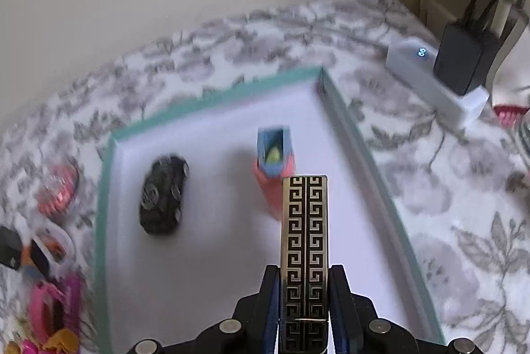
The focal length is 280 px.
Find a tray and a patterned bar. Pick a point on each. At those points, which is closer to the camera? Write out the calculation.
Tray: at (163, 288), depth ~ 19.3 cm
Patterned bar: at (304, 223), depth ~ 12.1 cm
Compare the depths: 12.1 < 19.3
Closer: patterned bar
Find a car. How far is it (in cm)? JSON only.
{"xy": [161, 200], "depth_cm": 19.7}
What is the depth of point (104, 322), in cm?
16.1
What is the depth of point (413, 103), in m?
0.256
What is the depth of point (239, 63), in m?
0.305
